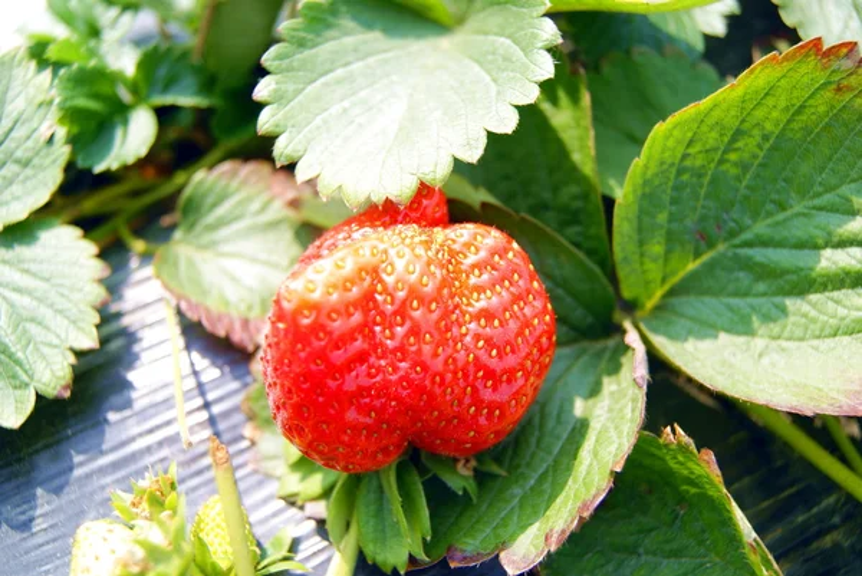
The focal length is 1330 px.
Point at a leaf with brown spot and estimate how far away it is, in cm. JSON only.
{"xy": [233, 247], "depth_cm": 25.4}
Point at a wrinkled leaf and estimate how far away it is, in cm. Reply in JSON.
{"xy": [546, 463], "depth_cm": 21.4}
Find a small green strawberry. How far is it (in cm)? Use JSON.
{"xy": [217, 535], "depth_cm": 21.2}
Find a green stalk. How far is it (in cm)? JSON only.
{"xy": [164, 190], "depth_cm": 27.1}
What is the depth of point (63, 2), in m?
0.266
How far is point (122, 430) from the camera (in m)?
0.233
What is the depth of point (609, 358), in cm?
22.7
